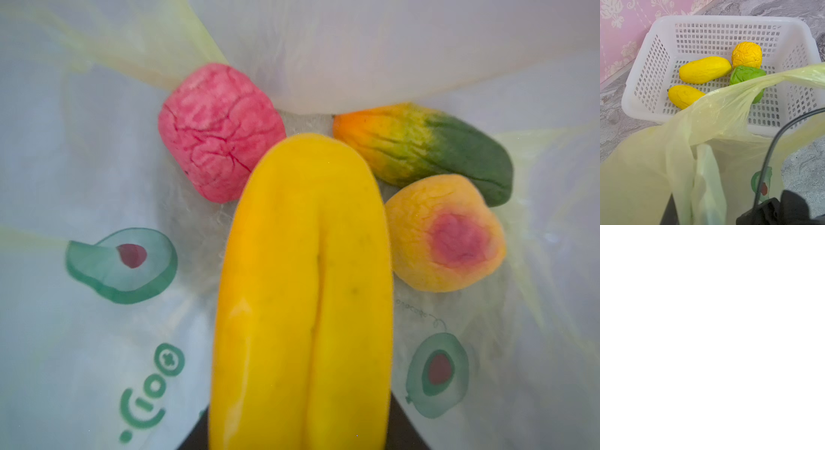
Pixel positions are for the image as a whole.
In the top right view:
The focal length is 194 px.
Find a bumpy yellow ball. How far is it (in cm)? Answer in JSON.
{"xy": [746, 54], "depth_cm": 42.6}
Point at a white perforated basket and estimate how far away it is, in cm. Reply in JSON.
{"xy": [714, 19], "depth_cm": 45.4}
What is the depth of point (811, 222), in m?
0.100
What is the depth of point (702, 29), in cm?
46.9
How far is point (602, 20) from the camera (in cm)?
45.4
